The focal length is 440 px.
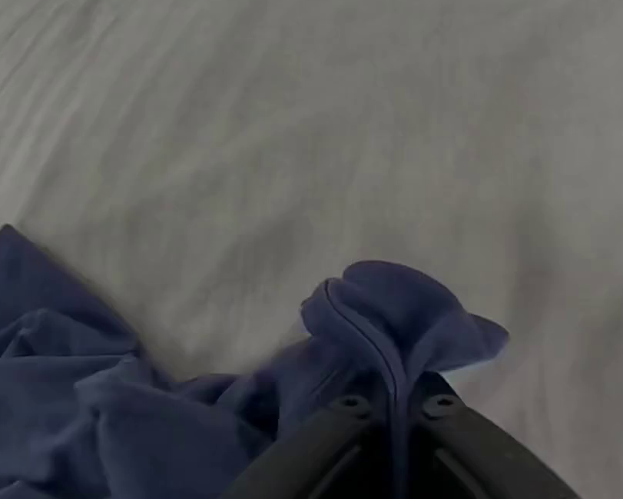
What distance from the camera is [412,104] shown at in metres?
0.183

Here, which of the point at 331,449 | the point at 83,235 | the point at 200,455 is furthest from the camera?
the point at 83,235

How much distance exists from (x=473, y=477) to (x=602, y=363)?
86mm

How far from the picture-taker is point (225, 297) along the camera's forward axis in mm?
161

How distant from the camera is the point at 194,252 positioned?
6.79 inches

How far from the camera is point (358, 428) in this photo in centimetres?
8.5

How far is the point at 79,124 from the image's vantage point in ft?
0.753

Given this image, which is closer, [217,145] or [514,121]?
[514,121]

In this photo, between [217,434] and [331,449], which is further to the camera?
[217,434]

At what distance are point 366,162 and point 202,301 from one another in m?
0.084

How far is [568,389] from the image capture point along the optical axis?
12.0cm

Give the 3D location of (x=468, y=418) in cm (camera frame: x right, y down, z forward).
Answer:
(3.0, 3.6, 8.2)

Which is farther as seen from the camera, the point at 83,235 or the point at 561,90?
the point at 83,235

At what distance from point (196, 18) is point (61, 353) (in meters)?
0.220

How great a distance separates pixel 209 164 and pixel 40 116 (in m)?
0.150

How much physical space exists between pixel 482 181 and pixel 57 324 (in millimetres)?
180

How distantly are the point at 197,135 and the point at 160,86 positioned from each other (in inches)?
2.20

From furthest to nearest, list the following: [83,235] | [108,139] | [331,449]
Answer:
[108,139], [83,235], [331,449]

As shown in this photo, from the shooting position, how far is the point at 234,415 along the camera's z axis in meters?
0.131

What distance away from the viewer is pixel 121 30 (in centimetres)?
27.7

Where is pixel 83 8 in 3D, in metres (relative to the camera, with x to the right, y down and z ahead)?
(-0.214, -0.199, 0.319)

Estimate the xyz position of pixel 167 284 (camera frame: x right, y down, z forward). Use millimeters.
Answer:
(-57, 15, 169)

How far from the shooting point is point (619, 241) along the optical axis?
134 millimetres
